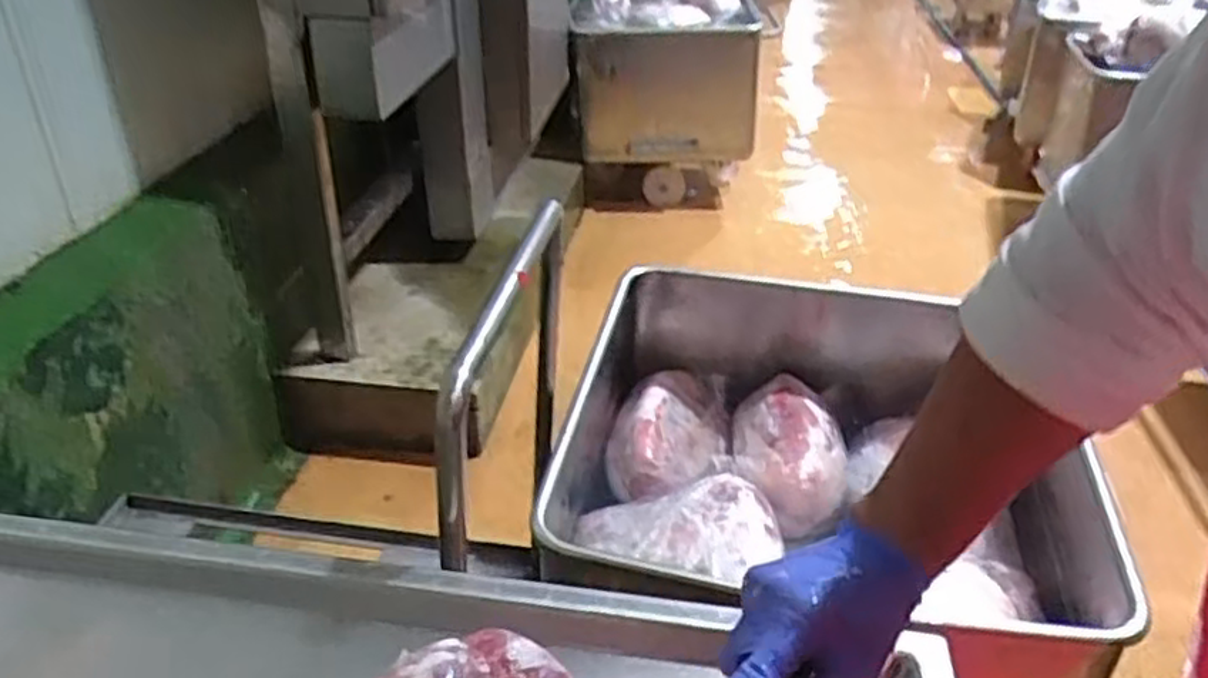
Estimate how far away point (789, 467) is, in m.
1.423
